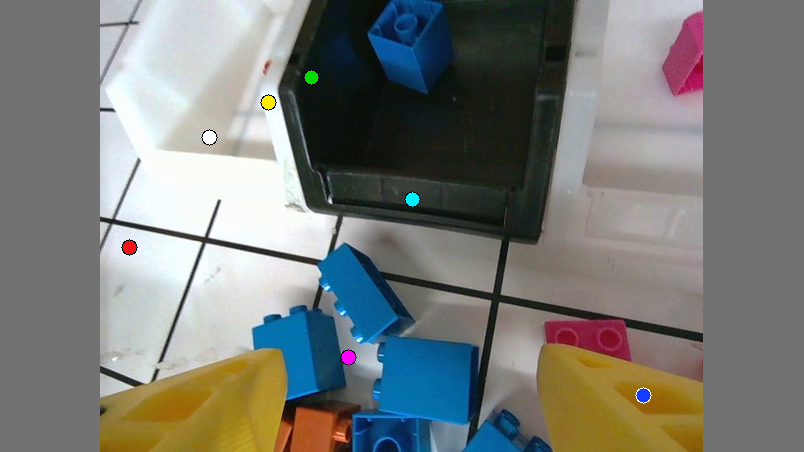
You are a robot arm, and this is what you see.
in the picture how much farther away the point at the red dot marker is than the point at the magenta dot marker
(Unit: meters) 0.076 m.
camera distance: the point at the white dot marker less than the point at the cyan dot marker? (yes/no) No.
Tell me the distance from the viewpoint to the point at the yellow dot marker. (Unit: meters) 0.173 m.
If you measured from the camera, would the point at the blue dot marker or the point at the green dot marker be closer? The point at the blue dot marker.
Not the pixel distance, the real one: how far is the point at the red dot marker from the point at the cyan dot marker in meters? 0.236 m.
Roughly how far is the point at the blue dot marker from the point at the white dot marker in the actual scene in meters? 0.286 m.
